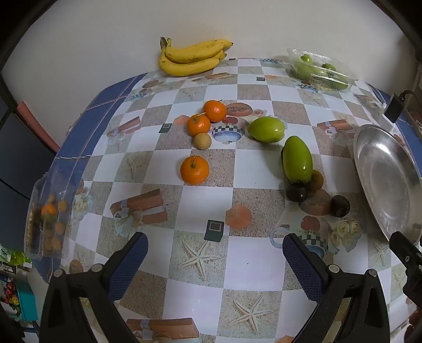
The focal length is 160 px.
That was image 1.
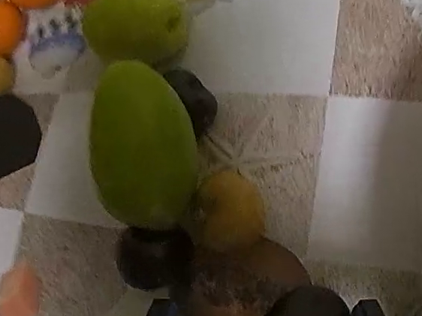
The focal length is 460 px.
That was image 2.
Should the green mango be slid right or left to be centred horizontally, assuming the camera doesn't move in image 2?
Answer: right
